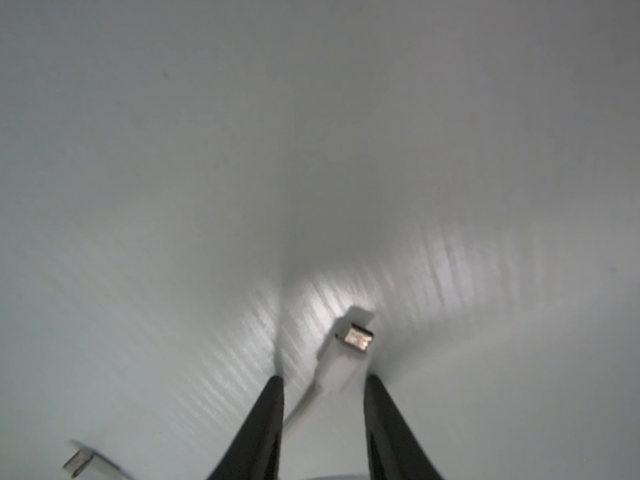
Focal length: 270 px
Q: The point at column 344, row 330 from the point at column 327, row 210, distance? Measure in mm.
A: 37 mm
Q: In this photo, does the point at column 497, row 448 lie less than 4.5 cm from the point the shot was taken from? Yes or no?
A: no
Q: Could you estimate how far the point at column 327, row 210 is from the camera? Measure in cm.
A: 7.0 cm
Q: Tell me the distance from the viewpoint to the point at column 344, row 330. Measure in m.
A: 0.085 m
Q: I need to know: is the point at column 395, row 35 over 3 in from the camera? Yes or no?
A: no
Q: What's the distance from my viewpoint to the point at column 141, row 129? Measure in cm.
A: 6.5 cm
